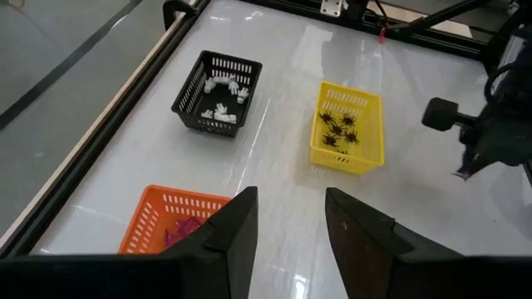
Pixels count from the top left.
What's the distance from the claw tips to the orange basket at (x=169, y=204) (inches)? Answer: 11.2
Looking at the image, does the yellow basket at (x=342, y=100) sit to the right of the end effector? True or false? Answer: true
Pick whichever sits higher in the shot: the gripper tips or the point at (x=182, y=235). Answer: the gripper tips
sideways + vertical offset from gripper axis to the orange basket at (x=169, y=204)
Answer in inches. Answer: 5.5 to the left and 5.1 down
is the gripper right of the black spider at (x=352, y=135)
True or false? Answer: false
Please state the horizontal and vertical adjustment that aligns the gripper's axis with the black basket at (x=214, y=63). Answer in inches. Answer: 4.4 to the left and 1.6 up
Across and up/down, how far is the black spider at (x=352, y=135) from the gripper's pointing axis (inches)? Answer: 5.5 to the right and 3.2 down
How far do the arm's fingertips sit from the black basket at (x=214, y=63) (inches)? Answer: 17.5
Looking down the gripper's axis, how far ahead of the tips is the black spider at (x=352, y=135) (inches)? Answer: 14.5
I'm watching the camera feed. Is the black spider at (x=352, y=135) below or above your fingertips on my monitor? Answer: above
